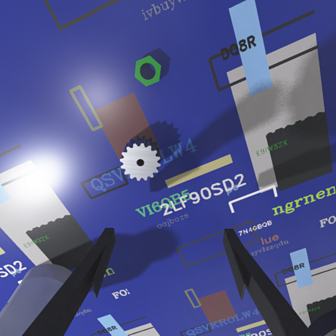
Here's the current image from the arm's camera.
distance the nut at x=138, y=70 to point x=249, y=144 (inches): 4.0
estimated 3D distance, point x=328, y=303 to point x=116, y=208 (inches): 10.9
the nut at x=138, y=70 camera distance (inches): 5.4
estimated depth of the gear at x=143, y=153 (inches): 5.8
